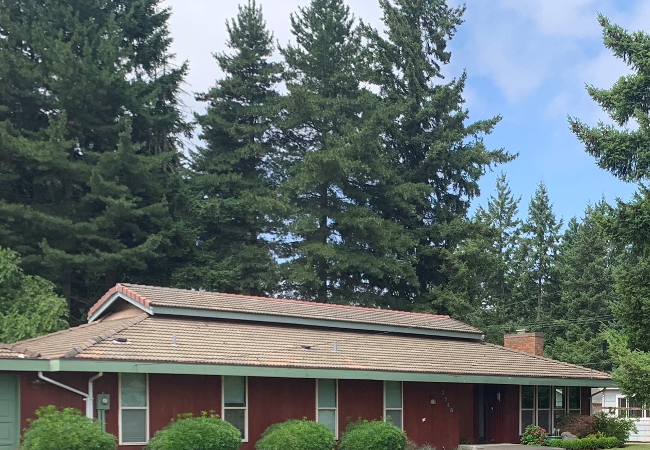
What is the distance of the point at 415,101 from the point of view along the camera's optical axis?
51226mm

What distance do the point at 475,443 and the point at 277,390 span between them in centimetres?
953

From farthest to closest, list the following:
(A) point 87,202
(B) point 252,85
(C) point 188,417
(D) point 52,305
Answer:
(B) point 252,85, (A) point 87,202, (D) point 52,305, (C) point 188,417

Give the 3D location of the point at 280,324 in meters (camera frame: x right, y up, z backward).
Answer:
(-1.42, -3.17, -28.42)

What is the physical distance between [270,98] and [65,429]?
32.9 m

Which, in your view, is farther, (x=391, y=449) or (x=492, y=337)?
(x=492, y=337)

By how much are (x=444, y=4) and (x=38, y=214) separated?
94.9ft

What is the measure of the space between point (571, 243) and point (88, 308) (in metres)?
36.5

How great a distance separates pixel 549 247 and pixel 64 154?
121 ft

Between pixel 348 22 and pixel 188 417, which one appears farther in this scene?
pixel 348 22

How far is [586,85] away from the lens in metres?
23.8

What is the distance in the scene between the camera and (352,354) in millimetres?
26340

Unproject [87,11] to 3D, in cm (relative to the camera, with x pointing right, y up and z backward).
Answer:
(-1220, 1097, -4613)

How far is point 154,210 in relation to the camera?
4084cm

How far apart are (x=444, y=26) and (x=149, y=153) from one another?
1960 centimetres

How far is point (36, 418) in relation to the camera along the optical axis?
68.4ft

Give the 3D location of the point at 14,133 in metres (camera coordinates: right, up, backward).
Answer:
(-13.92, 4.11, -39.90)

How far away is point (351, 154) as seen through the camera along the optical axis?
146ft

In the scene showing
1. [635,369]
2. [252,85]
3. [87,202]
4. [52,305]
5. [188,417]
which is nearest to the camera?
[635,369]

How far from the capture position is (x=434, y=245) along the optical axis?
49.2m

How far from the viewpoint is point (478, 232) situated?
4875cm

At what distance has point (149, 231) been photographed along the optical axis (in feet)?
139

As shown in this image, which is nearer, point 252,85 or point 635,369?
point 635,369
